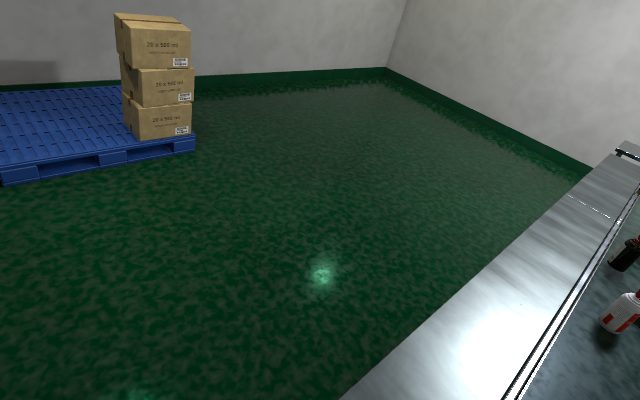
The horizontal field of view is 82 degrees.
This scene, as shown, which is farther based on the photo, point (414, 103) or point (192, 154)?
point (414, 103)

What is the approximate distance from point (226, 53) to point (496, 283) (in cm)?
360.1

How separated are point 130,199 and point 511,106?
459.1 centimetres

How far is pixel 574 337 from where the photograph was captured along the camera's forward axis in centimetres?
118.0

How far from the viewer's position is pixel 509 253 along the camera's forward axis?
145.9 centimetres

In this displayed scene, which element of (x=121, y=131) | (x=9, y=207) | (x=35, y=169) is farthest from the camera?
(x=121, y=131)

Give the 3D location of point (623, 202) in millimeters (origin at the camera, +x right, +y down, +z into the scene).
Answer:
(1754, 14, 2131)

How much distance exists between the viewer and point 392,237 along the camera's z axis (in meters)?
2.613

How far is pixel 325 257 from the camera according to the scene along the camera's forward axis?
90.35 inches

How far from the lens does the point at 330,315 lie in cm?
195.0

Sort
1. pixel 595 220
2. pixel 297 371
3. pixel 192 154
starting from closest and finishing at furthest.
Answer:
pixel 297 371
pixel 595 220
pixel 192 154

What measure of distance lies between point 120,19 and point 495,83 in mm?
4398

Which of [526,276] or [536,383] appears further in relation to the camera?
[526,276]

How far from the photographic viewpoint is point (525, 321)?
1.176 m

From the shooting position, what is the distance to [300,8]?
13.912ft

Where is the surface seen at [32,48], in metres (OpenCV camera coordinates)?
(-2.187, -1.152, 2.805)

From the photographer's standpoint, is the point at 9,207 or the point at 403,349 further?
the point at 9,207

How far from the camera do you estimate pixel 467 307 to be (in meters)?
1.168

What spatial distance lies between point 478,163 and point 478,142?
64.7 cm

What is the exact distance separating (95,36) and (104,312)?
8.072ft

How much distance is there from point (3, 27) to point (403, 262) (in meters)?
3.257

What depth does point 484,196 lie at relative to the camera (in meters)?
3.430

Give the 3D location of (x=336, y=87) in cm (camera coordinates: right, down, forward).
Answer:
(22.4, -152.6, 500.2)
